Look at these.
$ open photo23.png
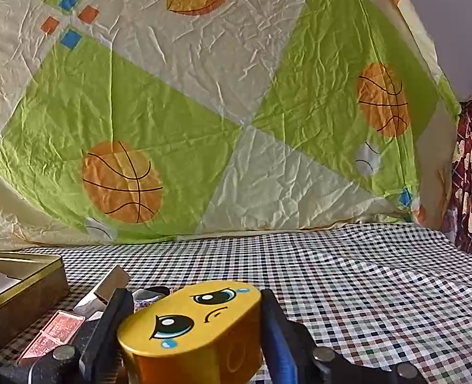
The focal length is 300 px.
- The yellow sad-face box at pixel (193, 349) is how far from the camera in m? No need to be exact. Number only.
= 0.07
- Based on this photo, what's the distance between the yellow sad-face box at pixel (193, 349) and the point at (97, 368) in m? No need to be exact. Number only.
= 0.03
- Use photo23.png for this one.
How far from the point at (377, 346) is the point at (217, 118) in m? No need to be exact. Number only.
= 0.44
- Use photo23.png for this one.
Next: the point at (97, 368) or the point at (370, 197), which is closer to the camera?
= point at (97, 368)
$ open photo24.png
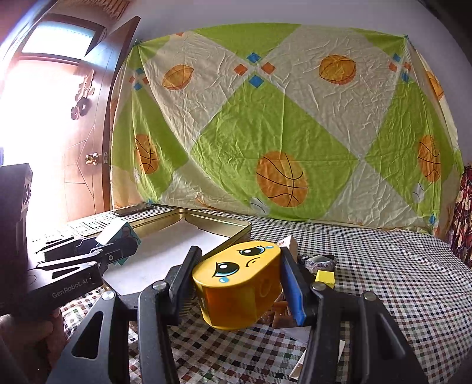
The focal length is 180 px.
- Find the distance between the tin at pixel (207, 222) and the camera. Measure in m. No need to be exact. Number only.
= 0.42
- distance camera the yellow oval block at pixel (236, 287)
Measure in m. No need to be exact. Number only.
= 0.08
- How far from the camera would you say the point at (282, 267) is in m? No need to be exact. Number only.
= 0.10
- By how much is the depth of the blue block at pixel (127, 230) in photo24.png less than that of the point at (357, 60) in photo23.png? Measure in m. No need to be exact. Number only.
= 0.38
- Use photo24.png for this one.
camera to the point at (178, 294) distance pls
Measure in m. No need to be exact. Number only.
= 0.07
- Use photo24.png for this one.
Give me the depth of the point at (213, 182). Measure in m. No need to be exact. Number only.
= 0.59
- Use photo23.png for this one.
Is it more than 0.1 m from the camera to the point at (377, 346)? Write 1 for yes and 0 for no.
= 1
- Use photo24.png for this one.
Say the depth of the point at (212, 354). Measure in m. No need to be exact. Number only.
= 0.12
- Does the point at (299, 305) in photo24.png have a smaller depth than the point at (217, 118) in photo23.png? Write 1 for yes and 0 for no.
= 1
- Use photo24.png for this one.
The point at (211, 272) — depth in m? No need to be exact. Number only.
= 0.09
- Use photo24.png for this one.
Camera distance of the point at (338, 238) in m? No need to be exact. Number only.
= 0.40
